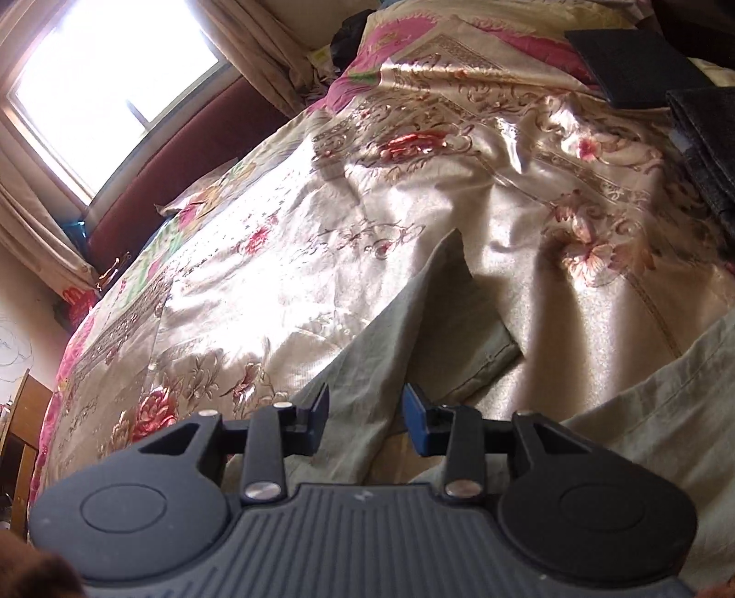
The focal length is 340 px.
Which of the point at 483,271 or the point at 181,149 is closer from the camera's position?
the point at 483,271

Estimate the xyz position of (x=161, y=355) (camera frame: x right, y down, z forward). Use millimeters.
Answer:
(-301, 71, 448)

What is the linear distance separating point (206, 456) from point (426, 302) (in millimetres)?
190

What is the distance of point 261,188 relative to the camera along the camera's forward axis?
637 millimetres

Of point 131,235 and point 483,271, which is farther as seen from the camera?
point 131,235

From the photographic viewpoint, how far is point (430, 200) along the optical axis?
32.9 centimetres

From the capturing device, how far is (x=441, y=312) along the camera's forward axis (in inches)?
9.02

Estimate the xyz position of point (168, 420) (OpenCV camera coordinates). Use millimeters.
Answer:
(-232, 134, 348)

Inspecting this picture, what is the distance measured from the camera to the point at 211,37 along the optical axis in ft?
4.480

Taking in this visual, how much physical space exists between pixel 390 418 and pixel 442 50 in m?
0.548

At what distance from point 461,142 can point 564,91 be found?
0.146m

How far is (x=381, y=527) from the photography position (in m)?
0.045

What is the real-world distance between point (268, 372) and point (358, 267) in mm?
131

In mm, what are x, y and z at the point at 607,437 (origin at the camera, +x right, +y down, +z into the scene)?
(112, 59, 119)

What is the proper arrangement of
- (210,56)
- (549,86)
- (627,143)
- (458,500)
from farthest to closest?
(210,56) → (549,86) → (627,143) → (458,500)

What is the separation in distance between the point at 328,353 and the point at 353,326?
30mm

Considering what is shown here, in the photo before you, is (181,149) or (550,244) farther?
(181,149)

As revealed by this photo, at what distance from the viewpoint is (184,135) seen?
1.688 meters

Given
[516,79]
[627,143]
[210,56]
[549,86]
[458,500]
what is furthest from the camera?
[210,56]

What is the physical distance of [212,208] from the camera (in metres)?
0.792

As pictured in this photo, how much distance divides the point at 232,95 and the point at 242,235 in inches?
65.56

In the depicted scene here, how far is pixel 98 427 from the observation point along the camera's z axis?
458 mm

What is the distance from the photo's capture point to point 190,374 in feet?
1.251
